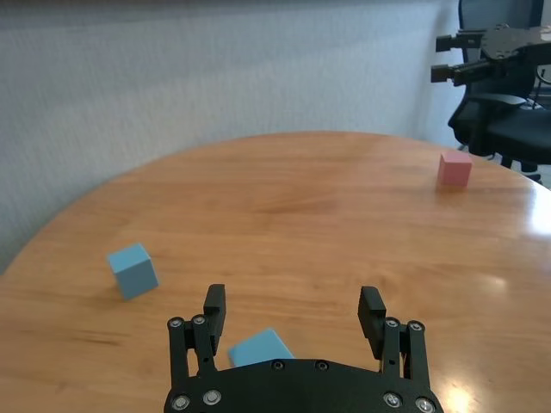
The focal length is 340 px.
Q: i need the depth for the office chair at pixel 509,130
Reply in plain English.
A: The photo places the office chair at pixel 509,130 at a depth of 150.1 centimeters.
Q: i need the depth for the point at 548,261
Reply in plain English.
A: The photo places the point at 548,261 at a depth of 28.1 centimeters.
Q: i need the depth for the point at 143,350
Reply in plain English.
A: The photo places the point at 143,350 at a depth of 23.6 centimeters.
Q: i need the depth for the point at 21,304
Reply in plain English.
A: The photo places the point at 21,304 at a depth of 28.9 centimeters.
